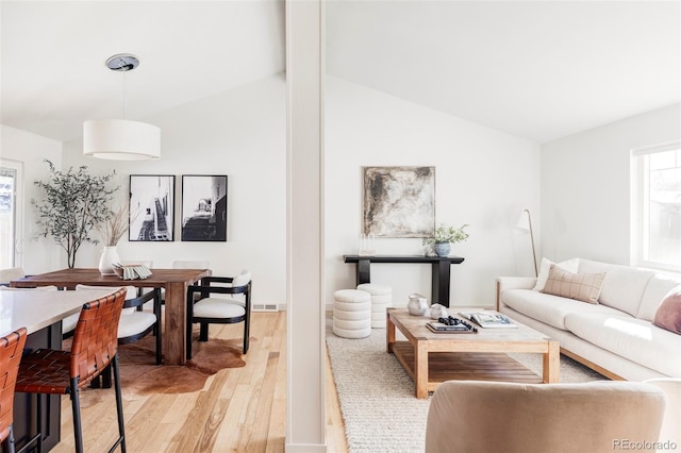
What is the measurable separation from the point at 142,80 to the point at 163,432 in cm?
366

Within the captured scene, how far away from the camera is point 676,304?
2660mm

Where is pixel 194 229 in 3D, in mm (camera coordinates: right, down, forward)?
(-1982, 36, 5230)

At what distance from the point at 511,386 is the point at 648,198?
3.76 m

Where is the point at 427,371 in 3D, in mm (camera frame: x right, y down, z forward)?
(592, 991, 2635)

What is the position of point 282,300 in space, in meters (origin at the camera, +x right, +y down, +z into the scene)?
(-0.80, 1.02, 5.31)

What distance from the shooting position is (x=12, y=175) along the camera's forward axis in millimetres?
4414

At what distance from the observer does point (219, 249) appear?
5.27 m

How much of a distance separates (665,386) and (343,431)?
164 cm

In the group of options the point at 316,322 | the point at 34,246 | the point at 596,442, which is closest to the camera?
the point at 596,442

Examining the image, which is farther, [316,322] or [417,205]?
[417,205]

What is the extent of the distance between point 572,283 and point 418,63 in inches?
110

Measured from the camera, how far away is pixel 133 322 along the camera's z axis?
290 centimetres

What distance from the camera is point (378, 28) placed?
3861mm

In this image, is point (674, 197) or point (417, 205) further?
point (417, 205)

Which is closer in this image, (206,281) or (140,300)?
(140,300)

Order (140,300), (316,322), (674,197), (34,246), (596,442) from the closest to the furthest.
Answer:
(596,442) → (316,322) → (140,300) → (674,197) → (34,246)

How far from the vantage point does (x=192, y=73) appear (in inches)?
178

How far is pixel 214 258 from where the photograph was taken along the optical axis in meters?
5.28

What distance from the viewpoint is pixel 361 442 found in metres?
2.13

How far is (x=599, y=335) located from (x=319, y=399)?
2216 millimetres

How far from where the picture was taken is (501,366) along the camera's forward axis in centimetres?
297

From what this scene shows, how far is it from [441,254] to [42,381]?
4.34 metres
